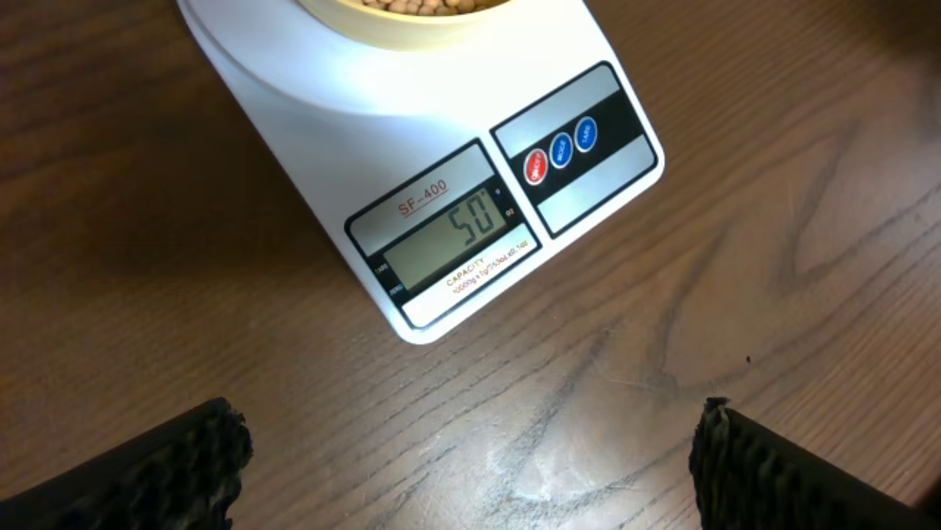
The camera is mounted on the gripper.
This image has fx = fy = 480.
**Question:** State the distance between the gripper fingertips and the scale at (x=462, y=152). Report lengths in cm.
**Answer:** 12.9 cm from the fingertips.

